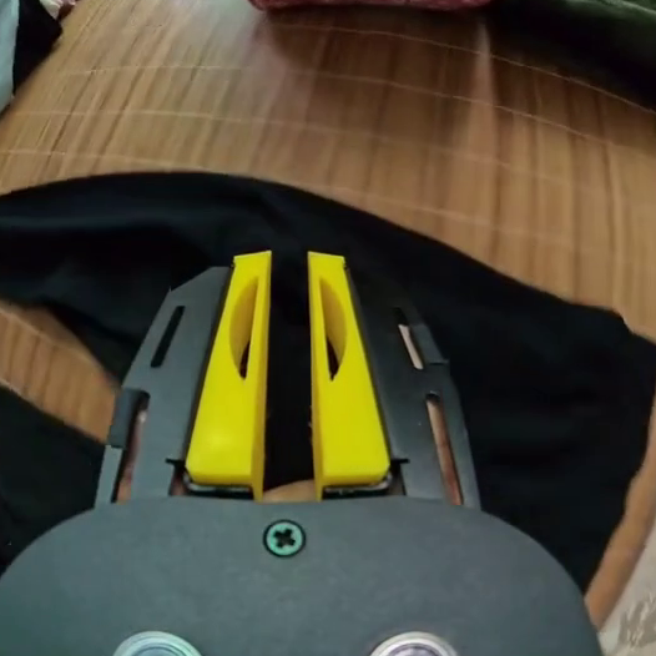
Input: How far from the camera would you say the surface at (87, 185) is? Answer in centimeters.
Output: 30.7
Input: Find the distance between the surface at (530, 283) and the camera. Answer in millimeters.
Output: 277
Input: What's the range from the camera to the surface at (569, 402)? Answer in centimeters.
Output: 26.2
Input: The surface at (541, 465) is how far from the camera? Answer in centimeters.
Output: 25.9
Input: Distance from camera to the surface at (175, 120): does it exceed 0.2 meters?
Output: yes
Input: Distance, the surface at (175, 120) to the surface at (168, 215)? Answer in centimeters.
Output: 11.8
